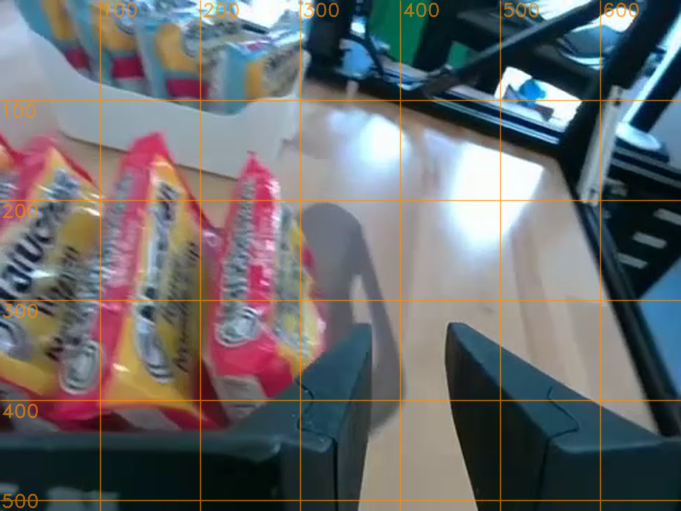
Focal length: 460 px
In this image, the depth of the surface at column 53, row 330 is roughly 16.6 cm.
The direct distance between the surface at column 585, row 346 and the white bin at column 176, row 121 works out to 36.5 cm.
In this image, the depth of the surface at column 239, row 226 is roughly 19.9 cm.
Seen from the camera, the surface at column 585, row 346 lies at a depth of 35.2 cm.
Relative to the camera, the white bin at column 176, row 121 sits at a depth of 36.2 cm.
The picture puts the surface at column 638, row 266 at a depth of 68.2 cm.
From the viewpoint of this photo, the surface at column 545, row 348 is 33.9 cm away.
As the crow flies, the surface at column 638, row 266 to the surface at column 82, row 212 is 74.8 cm.
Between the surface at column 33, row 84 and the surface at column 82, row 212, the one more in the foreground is the surface at column 82, row 212.
